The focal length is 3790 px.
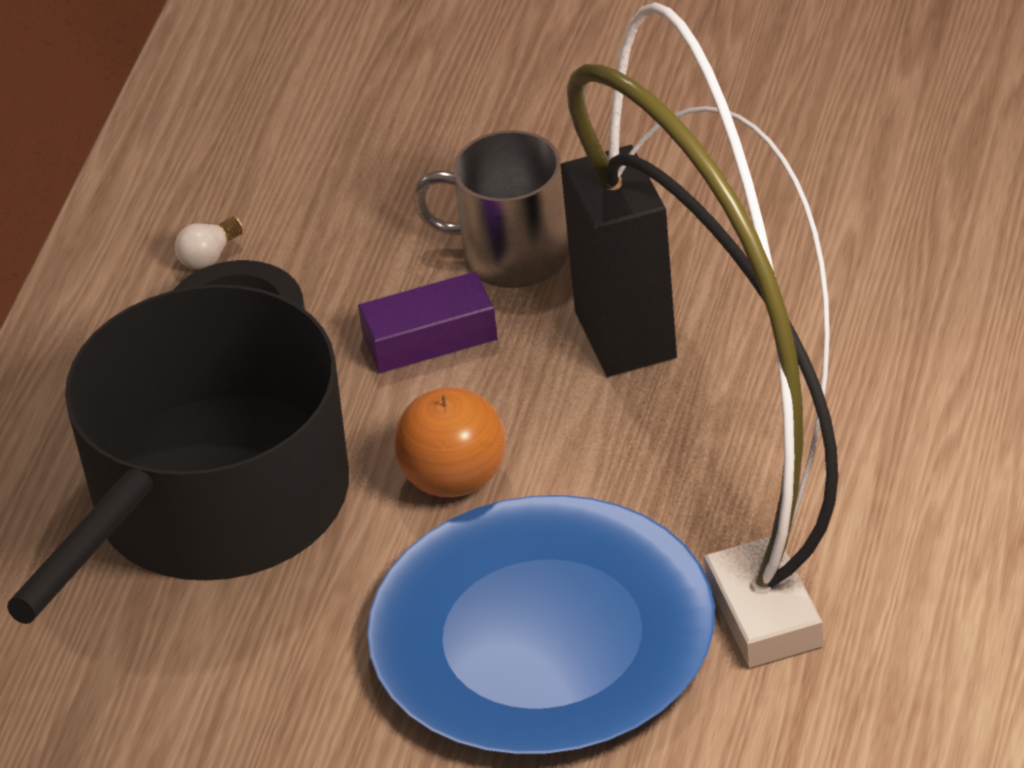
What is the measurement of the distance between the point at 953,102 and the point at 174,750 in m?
0.888

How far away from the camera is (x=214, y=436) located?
2.898m

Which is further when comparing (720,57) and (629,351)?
(720,57)

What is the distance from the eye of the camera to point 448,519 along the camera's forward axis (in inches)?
110.99

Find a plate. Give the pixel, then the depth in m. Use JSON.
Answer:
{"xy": [541, 624], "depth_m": 2.730}

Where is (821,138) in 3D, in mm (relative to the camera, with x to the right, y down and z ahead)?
(252, -200, 3094)

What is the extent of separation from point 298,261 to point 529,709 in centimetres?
52.5

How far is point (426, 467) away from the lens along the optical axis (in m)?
2.790

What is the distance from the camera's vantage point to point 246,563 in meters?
2.786

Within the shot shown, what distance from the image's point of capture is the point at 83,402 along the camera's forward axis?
2828mm

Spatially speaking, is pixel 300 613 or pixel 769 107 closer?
pixel 300 613

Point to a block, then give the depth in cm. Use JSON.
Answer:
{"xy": [428, 322], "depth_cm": 292.2}

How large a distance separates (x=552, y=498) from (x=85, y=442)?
346 millimetres

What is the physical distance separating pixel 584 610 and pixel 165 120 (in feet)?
2.231

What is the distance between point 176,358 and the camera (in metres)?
2.894

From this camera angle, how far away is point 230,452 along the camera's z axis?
2.884 m

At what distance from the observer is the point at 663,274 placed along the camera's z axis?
2.857m

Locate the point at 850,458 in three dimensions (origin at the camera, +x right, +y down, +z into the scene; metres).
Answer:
(0.252, 0.056, 2.830)

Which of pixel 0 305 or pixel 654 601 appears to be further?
pixel 0 305
